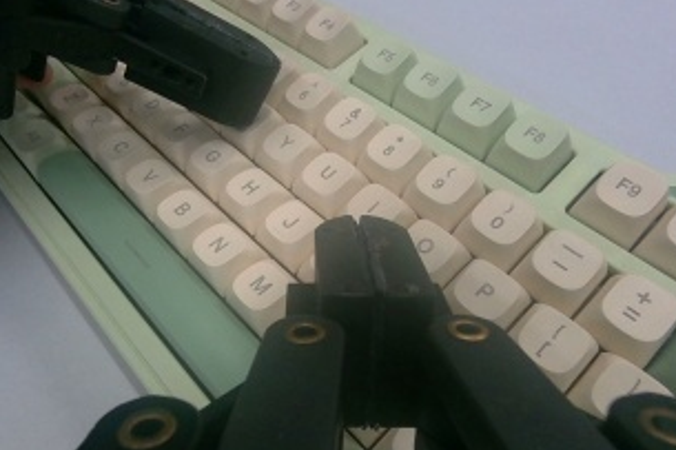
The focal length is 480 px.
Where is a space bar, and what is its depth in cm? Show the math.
Position in the image: (185, 311)
Endpoints: (123, 287), (170, 247)
Size in pixels = sqrt((170 - 123)**2 + (287 - 247)**2) = 62 px
Real size ~ 1.7 cm
Distance from the camera = focal length * real size / size in pixels = 480 * 1.7 / 62 = 13.2 cm
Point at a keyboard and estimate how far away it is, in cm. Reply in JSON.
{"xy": [626, 262], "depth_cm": 12.2}
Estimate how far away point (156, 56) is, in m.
0.13
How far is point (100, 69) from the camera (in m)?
0.13
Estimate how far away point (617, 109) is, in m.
0.19
